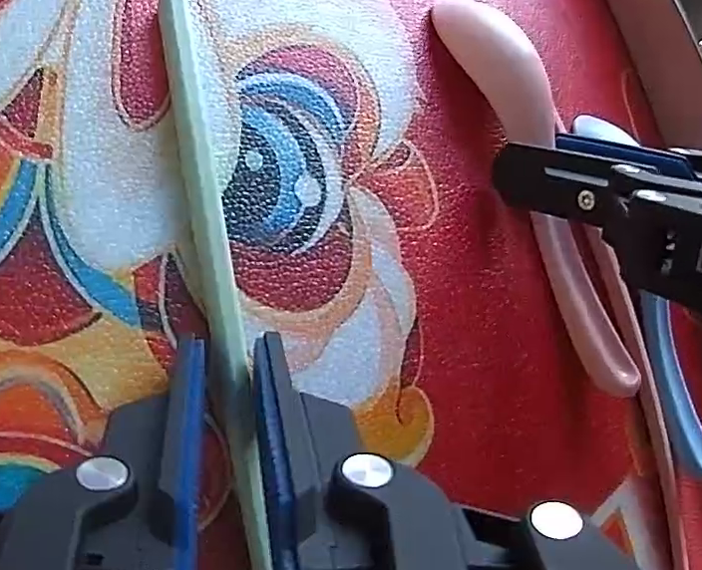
Input: Distance, the point at 589,189 to the green chopstick at 211,206?
Options: 9.8 centimeters | 4.5 centimeters | 6.6 centimeters | 3.0 centimeters
Output: 9.8 centimeters
Input: How far away does the green chopstick at 211,206 sit from the point where this was shot?
Options: 1.8 centimeters | 7.0 centimeters | 3.5 centimeters | 13.9 centimeters
Output: 13.9 centimeters
Input: What distance separates the point at 589,189 from the camera?
Options: 15.5 centimeters | 29.3 centimeters
Output: 15.5 centimeters
